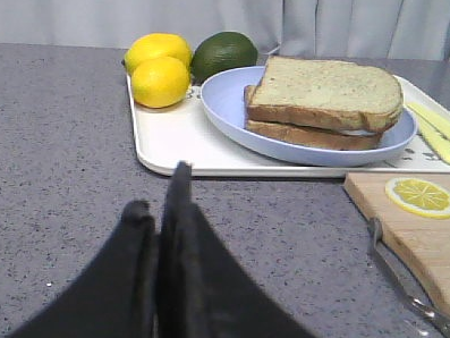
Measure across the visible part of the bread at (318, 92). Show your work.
Real span: about 13.9 cm
Opposite edges: (257, 86), (402, 102)
Span in the image = sqrt((402 - 257)^2 + (102 - 86)^2) = 146 px
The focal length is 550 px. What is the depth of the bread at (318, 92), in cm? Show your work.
Depth = focal length * real span / span in the image = 550 * 13.9 / 146 = 52.4 cm
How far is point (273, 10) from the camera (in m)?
0.814
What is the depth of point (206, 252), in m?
0.095
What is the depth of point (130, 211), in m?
0.127
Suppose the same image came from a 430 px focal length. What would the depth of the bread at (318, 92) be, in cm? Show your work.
Depth = focal length * real span / span in the image = 430 * 13.9 / 146 = 40.9 cm
